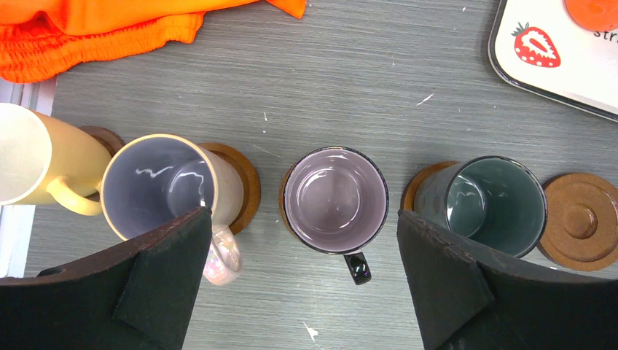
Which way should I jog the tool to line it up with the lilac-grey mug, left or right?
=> That's right.
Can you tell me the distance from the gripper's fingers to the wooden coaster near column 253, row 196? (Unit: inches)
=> approx 7.9in
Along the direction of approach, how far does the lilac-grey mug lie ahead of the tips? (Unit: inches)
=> Something like 4.9in.
